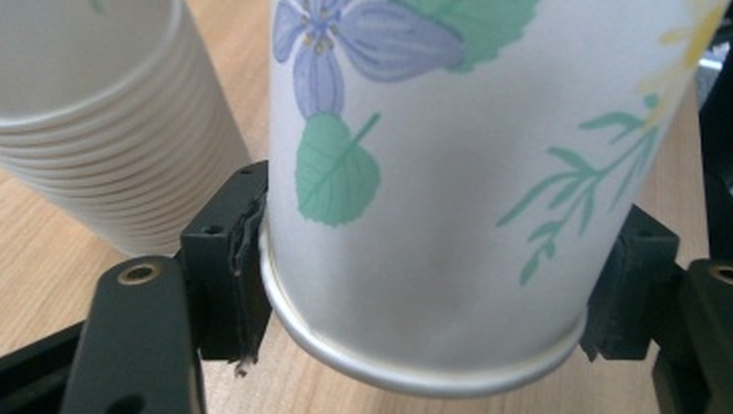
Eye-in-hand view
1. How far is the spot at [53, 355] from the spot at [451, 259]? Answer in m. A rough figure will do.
0.06 m
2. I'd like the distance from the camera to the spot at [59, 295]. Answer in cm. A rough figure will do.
19 cm
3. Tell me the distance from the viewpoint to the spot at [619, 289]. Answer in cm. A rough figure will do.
7 cm
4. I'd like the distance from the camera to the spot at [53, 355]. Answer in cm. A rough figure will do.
6 cm
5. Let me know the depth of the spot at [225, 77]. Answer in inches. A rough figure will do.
9 in
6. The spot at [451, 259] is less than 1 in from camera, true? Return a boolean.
false
